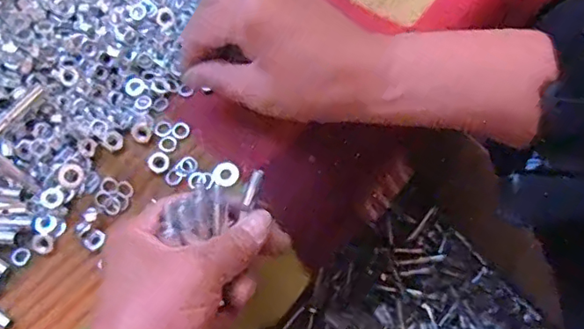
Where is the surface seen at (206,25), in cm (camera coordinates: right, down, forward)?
(-5.0, -8.1, 31.8)

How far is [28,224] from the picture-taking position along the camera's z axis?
0.362m

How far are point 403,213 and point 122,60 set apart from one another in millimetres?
362

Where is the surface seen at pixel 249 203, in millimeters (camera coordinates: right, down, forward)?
(-24, 22, 305)

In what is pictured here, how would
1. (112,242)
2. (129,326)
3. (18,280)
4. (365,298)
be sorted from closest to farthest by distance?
(129,326), (112,242), (18,280), (365,298)

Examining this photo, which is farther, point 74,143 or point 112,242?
point 74,143

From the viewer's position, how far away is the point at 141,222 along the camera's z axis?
289mm

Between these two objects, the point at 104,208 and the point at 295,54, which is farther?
the point at 104,208

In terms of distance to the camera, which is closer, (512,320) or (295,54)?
(295,54)

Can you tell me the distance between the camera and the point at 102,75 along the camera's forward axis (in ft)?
1.255

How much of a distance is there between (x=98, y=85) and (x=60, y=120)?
0.116ft

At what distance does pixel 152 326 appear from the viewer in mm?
245

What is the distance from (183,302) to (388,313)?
36.6 cm

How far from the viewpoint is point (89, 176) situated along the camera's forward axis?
373mm

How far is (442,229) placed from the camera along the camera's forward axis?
61.9 centimetres

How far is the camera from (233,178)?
358 millimetres

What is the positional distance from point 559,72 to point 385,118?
0.309 ft

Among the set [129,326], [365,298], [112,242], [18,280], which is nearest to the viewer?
[129,326]

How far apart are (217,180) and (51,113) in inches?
4.99

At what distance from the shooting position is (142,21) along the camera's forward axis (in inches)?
15.34

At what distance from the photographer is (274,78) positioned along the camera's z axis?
1.000ft

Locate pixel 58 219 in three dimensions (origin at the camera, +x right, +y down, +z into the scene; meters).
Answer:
(-0.156, 0.037, 0.366)

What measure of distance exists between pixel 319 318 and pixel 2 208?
1.115 feet
